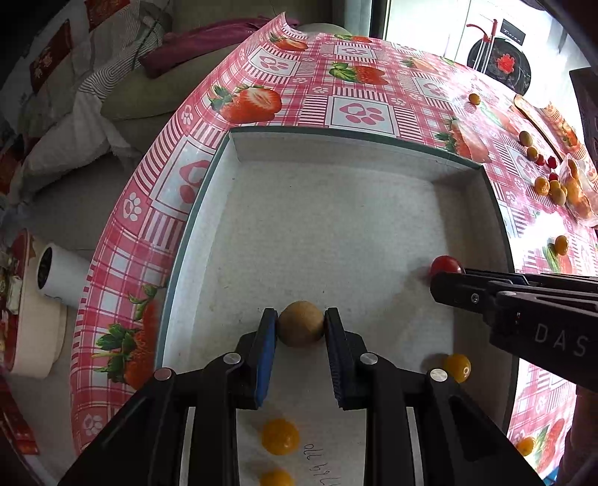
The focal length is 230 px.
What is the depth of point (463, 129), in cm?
20.0
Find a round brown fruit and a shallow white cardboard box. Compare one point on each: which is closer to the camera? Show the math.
Round brown fruit: pixel (301, 323), depth ≈ 10.7 cm
Shallow white cardboard box: pixel (336, 209), depth ≈ 15.7 cm
Compare the depths: 10.7 < 15.7
Closer: round brown fruit
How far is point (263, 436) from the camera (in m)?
0.092
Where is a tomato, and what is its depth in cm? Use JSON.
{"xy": [445, 264], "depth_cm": 12.2}
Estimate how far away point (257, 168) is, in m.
0.173
